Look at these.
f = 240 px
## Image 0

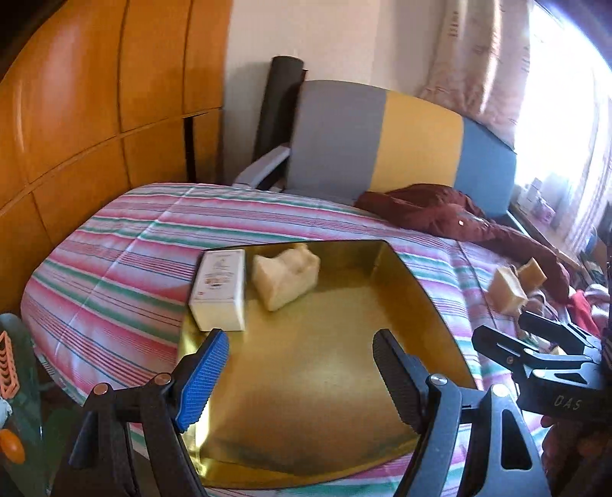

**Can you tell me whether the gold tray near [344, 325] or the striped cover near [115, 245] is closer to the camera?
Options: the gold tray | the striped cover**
the gold tray

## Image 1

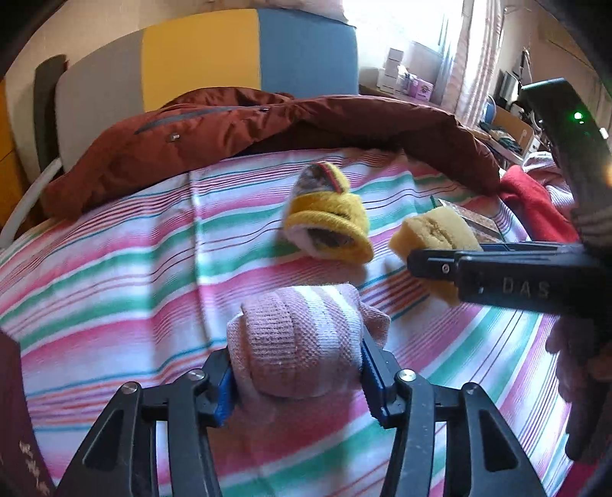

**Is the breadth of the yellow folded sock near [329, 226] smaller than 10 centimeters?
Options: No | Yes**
Yes

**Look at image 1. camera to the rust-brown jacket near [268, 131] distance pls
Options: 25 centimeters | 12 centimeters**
25 centimeters

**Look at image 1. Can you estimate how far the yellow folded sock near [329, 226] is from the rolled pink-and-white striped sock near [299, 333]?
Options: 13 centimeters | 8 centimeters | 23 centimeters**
8 centimeters

